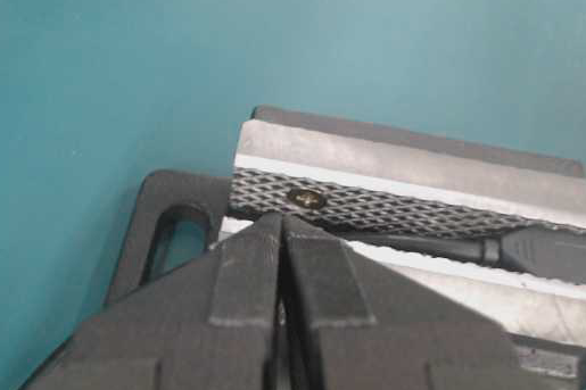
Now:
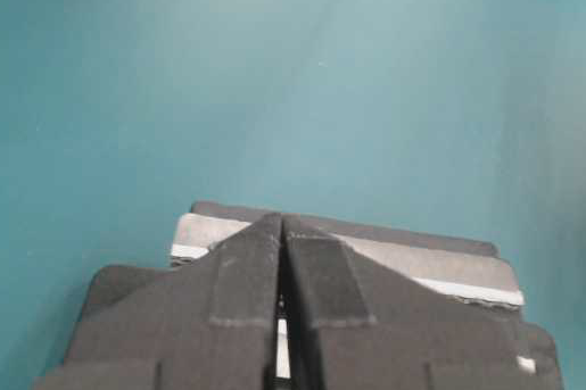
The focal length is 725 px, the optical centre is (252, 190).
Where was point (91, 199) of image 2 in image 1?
[137, 98]
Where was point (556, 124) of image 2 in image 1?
out of view
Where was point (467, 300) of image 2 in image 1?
[555, 226]
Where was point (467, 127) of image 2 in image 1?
[542, 30]
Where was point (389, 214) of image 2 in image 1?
[456, 123]
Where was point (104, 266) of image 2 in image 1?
[151, 172]
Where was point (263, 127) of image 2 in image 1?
[321, 24]
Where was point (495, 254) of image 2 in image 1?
out of view
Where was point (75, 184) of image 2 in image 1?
[120, 81]
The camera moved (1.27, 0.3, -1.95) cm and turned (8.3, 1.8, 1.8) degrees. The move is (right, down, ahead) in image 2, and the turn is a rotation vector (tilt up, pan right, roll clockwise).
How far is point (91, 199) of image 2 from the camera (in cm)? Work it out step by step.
Match in image 1: (137, 98)
Lens distortion: small
With the camera's turn undone = (137, 98) rotated by (-8.3, -1.8, -1.8) degrees = (113, 207)
Shift in x = 113 − 91 = 22 px
Pixels from centre = 113 − 252 = -139 px
Depth = (focal length × move right − pixels from centre × move ahead) / shift = (725 × 1.27 − (-139) × (-1.95)) / 22 = (920.75 − 271.05) / 22 = 649.7 / 22 = 29.5 cm
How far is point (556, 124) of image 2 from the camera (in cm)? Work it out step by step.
Match in image 1: out of view, so can't triangulate
Depth ≈ 36.1 cm
